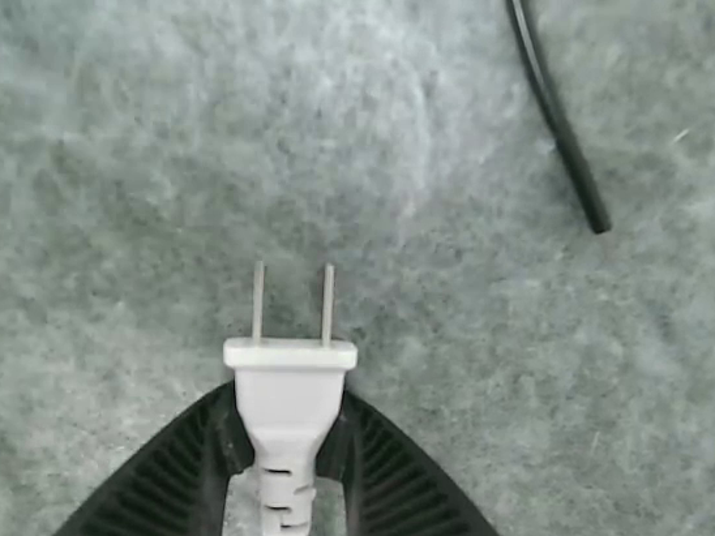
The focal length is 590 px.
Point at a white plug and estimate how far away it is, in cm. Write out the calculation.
Position in the image: (289, 378)
Opposite edges: (239, 411), (341, 389)
Size in the image = √((341 - 239)² + (411 - 389)²) = 104 px
Physical size ≈ 1.9 cm
Distance = focal length × physical size / size in the image = 590 × 1.9 / 104 = 10.8 cm
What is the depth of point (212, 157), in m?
0.107
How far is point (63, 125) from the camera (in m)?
0.104
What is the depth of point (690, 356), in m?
0.123
